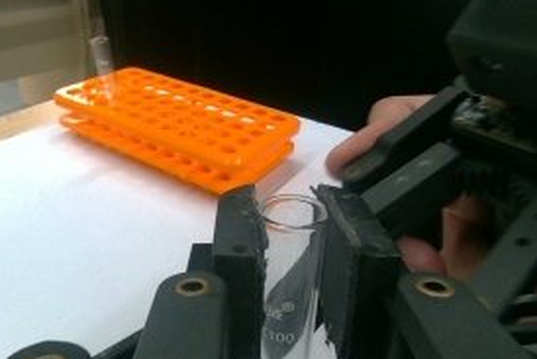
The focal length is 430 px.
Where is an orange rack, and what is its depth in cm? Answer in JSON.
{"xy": [210, 136], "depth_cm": 38.8}
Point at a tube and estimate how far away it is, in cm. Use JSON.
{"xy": [292, 212], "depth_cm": 10.3}
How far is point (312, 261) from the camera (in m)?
0.096
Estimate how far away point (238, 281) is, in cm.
8.1
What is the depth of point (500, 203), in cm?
13.5
